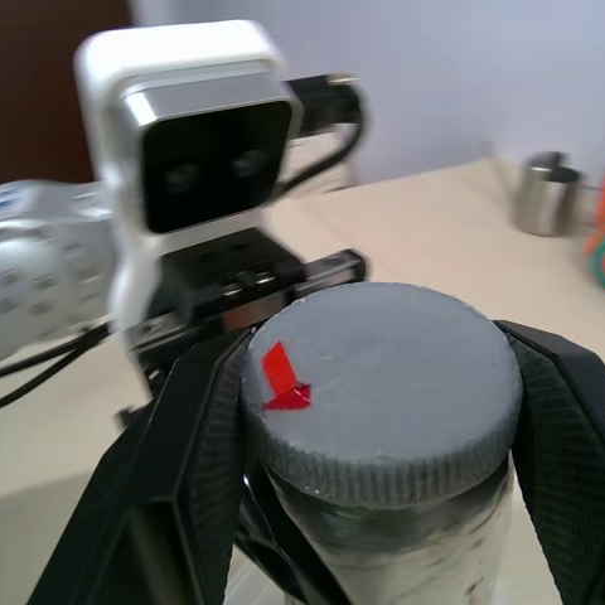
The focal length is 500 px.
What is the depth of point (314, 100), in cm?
13.8
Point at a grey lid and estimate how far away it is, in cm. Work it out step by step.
Pixel: (409, 421)
Edges: (243, 395), (521, 395)
Apparent size = 521 - 243 = 278 px
True size ≈ 4.4 cm
Distance = focal length · true size / apparent size = 500 · 4.4 / 278 = 7.9 cm
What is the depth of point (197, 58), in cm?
11.3
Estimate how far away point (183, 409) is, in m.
0.070
